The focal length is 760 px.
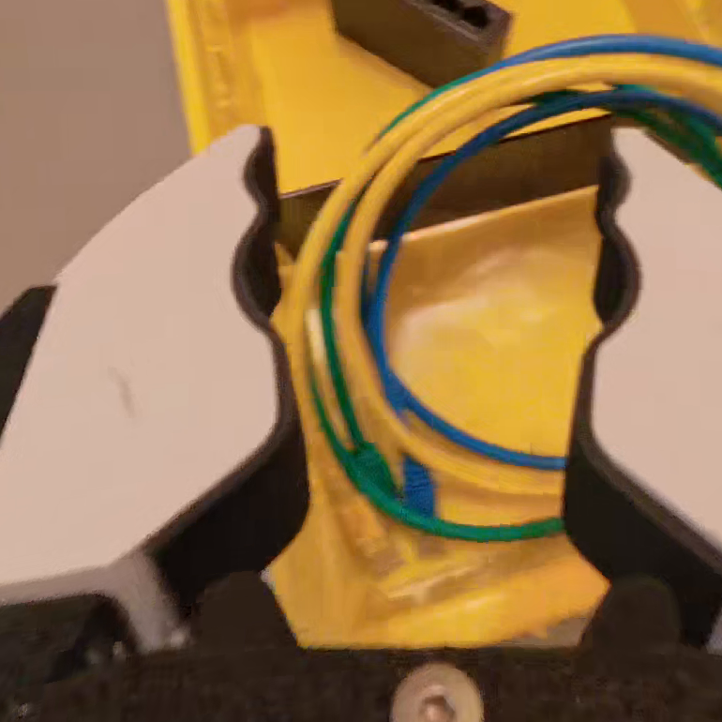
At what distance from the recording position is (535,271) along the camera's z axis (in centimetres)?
32.0

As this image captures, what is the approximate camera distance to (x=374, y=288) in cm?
26.6

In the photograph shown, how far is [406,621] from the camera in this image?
26.2cm

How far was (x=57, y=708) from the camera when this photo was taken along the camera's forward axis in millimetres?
58
